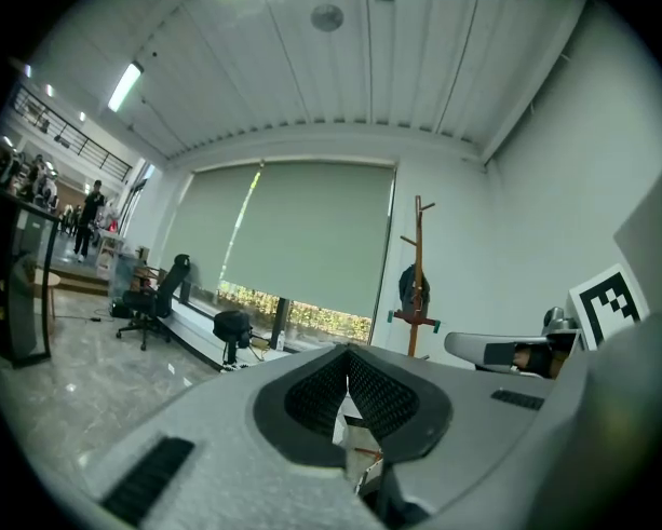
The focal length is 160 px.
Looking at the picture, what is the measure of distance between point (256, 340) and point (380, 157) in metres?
2.33

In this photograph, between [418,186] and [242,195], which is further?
[242,195]

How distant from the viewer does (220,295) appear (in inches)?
71.96

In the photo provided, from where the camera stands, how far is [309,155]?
5.731ft

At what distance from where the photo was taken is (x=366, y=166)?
165.9 cm

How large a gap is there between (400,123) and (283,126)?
1401 mm

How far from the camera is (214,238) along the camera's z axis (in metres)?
1.83

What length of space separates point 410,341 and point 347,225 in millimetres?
1168

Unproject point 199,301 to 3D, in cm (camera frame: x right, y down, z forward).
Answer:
(-186.5, 51.5, 196.4)

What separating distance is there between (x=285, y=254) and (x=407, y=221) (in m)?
1.17

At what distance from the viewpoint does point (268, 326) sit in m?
1.67

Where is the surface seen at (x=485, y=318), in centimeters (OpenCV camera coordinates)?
(123.9, 44.3, 96.9)

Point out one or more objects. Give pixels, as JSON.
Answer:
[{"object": "drawn window blind", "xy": [293, 238]}]

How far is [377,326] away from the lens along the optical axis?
1.16 meters

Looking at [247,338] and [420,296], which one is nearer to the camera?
[420,296]

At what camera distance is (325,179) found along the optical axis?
170.6 centimetres

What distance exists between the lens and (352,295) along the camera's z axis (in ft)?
4.63

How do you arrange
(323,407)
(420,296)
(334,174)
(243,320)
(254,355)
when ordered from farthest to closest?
(334,174), (243,320), (254,355), (420,296), (323,407)
